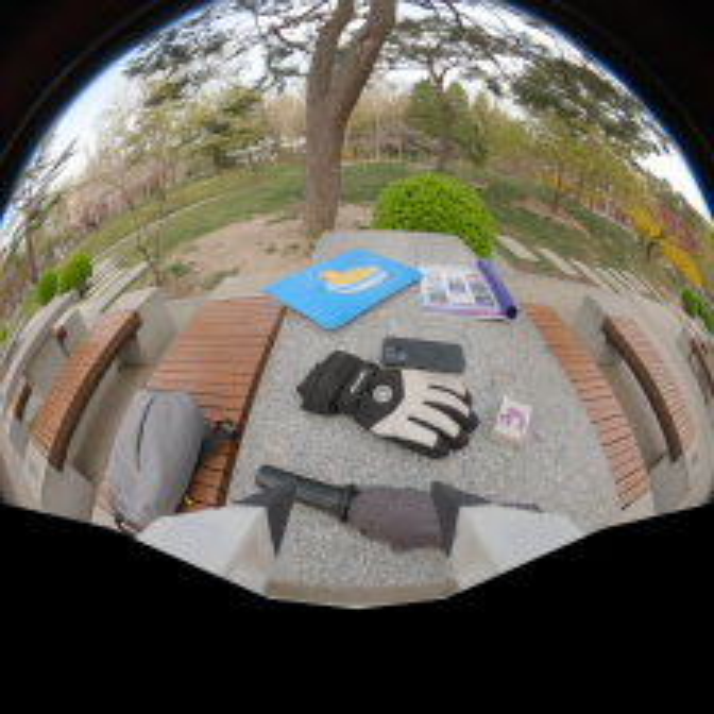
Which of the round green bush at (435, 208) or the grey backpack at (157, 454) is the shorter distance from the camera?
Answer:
The grey backpack
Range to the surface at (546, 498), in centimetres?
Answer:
27.3cm
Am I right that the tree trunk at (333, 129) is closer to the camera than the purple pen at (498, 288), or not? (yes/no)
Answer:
No
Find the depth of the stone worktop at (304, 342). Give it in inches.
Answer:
20.7in
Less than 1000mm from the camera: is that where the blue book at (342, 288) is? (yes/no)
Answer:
Yes
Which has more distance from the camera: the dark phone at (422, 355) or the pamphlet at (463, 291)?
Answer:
The pamphlet
